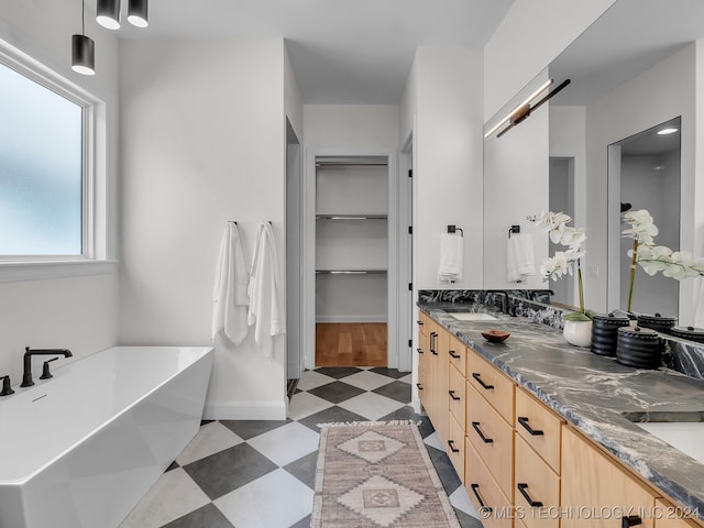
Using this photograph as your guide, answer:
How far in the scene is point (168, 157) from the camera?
2.63 m

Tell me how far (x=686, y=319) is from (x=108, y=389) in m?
2.68

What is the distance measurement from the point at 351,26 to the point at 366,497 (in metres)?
2.78

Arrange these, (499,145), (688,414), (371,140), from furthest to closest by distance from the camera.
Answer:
(371,140) → (499,145) → (688,414)

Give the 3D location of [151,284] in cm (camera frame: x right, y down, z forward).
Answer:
(-144, 15, 266)

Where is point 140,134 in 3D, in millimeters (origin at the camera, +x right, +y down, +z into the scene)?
(-1501, -916, 2629)

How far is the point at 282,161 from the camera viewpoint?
2633 mm

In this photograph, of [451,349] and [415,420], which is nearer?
[451,349]

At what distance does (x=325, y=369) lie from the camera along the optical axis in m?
3.73

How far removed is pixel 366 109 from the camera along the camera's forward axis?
145 inches

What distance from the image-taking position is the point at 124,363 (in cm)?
240

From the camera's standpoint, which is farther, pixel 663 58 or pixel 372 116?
pixel 372 116

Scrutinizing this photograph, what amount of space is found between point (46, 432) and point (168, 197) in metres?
1.56

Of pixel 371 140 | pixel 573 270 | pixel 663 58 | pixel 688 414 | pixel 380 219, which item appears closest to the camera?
pixel 688 414

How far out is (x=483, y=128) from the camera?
2695 millimetres

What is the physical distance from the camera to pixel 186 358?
8.13ft

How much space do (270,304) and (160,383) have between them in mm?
832

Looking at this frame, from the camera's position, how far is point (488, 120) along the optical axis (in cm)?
259

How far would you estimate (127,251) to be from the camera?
8.70 ft

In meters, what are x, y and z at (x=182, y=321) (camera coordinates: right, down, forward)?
(-1.22, 0.41, 2.66)

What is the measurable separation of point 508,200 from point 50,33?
278 centimetres

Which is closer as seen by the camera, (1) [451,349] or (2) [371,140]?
(1) [451,349]

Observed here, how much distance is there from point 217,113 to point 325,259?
2.95 metres
